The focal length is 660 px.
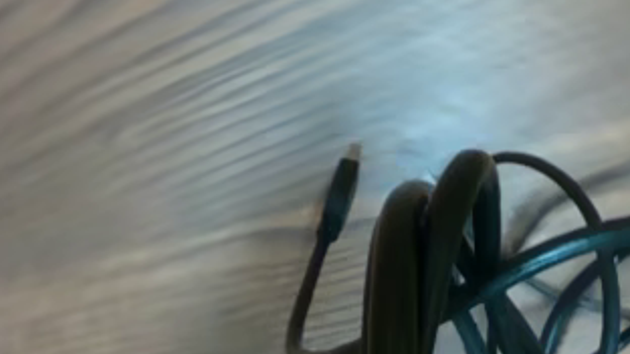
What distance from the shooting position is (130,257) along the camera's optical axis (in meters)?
0.30

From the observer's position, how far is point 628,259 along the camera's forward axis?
0.943 feet

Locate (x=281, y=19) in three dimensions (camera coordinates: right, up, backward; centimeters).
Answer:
(-1.4, 7.0, -29.6)

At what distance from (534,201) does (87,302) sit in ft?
0.67

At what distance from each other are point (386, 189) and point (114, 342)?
138 mm

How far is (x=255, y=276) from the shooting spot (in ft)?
0.98

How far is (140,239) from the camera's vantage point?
302mm

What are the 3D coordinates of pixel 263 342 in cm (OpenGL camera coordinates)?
(-2.2, -7.4, -29.8)

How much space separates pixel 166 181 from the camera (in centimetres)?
30.0

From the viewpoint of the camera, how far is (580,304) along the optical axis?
28.8 centimetres

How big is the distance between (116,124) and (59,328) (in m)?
0.09

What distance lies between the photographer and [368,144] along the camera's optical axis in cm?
29.4

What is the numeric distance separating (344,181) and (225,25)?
87mm

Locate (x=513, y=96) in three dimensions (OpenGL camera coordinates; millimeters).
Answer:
(91, 37, -289)

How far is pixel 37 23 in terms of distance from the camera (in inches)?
11.95

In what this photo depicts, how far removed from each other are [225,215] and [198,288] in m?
0.03

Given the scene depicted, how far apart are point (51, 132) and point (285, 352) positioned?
142 mm

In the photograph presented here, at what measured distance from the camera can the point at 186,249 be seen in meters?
0.30
